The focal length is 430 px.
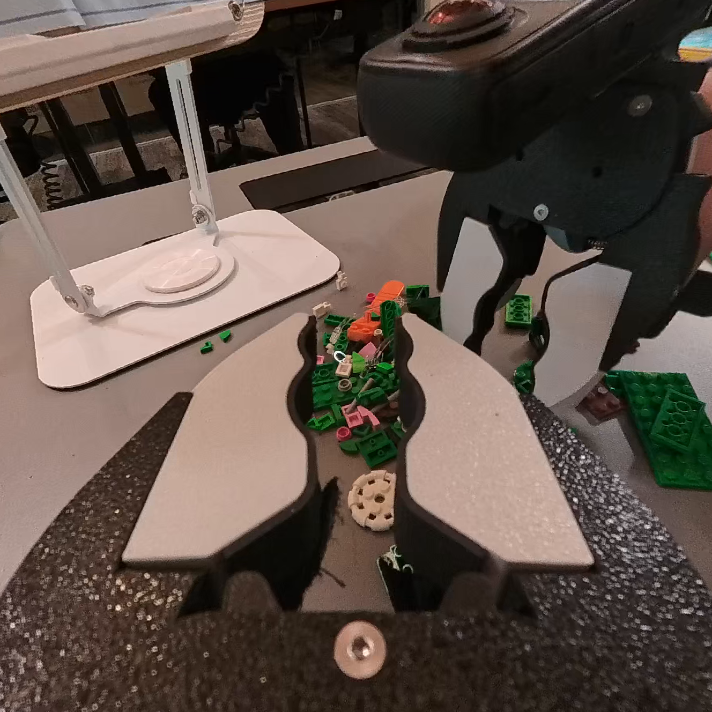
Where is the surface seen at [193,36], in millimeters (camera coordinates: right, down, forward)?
(-102, -202, 267)

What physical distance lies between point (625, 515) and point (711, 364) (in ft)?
0.751

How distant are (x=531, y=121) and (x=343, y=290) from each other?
235 millimetres

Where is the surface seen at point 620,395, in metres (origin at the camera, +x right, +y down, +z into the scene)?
(0.139, 0.020, 0.228)

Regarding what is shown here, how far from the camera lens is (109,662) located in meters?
0.049

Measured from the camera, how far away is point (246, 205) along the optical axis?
1.520 ft

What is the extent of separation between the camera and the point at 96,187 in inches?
67.62

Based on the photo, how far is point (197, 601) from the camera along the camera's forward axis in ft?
0.202

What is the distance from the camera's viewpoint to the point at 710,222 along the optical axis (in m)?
0.159

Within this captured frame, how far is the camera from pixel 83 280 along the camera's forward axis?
1.191ft

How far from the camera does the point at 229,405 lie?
3.57 inches

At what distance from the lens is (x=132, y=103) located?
10.729 ft

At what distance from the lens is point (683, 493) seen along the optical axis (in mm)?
187

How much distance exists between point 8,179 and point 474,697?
12.59 inches

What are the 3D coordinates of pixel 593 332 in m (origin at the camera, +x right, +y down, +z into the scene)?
(0.091, -0.010, 0.166)

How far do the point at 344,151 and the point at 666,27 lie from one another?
0.491 meters

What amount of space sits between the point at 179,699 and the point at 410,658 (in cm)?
2.5
